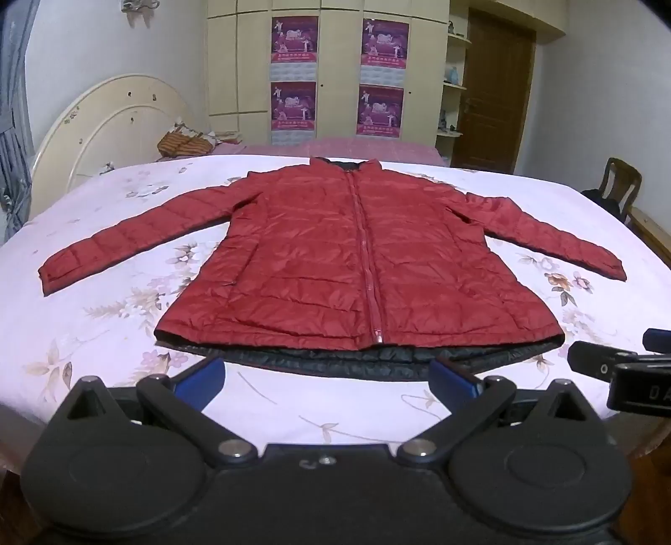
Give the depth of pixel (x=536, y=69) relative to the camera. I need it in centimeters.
approximately 214.4 cm
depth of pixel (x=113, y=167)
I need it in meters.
approximately 1.255 m
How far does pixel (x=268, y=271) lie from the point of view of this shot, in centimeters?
approximately 38.0 cm
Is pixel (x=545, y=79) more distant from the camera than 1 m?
yes
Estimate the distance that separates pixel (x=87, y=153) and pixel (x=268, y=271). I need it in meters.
approximately 1.398 m
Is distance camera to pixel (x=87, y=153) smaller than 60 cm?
no
